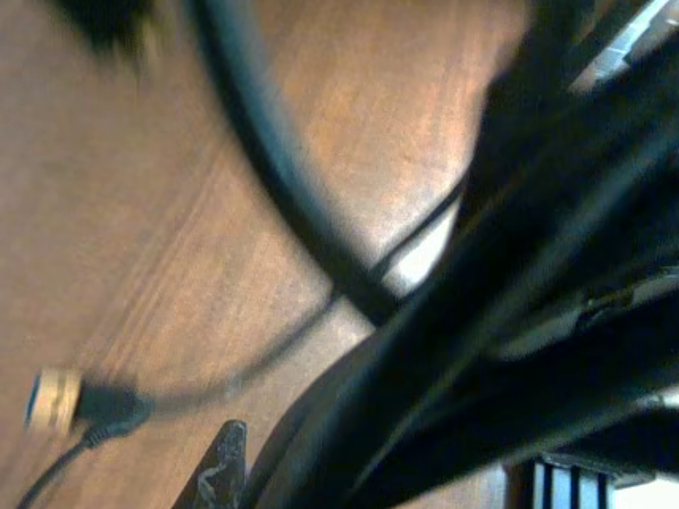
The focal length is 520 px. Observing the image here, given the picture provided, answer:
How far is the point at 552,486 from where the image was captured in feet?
1.291

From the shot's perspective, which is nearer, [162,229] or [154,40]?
[162,229]

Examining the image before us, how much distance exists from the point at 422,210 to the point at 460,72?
22.9cm

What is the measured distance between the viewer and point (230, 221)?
48.7 cm

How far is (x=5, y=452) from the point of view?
0.346 metres

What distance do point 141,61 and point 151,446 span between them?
43.6 centimetres

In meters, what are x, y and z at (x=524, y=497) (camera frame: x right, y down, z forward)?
(0.137, 0.182, 0.398)

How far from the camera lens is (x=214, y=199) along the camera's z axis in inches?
19.61

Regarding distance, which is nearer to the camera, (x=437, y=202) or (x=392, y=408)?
(x=392, y=408)

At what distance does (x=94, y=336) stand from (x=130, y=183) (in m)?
0.163

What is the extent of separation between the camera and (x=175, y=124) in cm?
53.9

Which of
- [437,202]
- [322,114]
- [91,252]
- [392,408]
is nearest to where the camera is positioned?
[392,408]

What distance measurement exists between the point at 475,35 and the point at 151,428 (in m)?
0.623

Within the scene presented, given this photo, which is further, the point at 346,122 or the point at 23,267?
the point at 346,122

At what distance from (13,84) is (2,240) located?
0.207 meters

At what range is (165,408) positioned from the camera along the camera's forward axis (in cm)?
38.6

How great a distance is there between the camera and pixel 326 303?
18.14 inches

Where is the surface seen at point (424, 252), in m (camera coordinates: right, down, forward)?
(0.079, -0.001, 0.509)

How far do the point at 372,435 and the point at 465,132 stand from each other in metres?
0.573

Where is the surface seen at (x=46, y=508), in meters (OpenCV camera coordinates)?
(-0.206, 0.179, 0.334)

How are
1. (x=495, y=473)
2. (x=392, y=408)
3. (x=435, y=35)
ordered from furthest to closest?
(x=435, y=35) > (x=495, y=473) > (x=392, y=408)

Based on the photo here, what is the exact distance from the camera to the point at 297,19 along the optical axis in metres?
0.668

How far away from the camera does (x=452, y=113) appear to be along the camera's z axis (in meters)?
0.619
